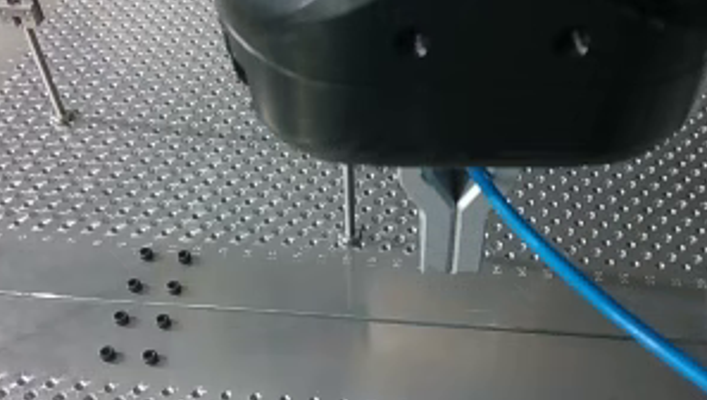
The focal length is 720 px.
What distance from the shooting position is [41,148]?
670 millimetres

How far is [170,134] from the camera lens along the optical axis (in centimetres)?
68.2

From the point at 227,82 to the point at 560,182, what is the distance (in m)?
0.341

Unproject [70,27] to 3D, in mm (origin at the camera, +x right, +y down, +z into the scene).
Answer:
(-301, -184, 798)

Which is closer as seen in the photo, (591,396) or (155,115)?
(591,396)

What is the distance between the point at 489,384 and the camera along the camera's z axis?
499 mm

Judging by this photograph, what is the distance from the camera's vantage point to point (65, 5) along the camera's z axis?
82.6cm

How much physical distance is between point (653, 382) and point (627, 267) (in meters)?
0.102

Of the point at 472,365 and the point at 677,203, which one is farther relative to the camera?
the point at 677,203

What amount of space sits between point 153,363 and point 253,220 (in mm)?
146

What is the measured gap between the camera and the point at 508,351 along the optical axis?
518 mm

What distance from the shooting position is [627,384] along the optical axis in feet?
1.632

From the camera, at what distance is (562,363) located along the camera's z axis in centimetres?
50.9

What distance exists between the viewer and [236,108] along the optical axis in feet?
2.314

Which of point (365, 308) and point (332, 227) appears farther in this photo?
point (332, 227)

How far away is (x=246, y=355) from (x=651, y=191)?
0.371 m

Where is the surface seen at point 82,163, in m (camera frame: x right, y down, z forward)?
(-0.239, -0.032, 0.657)

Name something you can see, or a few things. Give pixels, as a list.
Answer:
- blue cable [646,332]
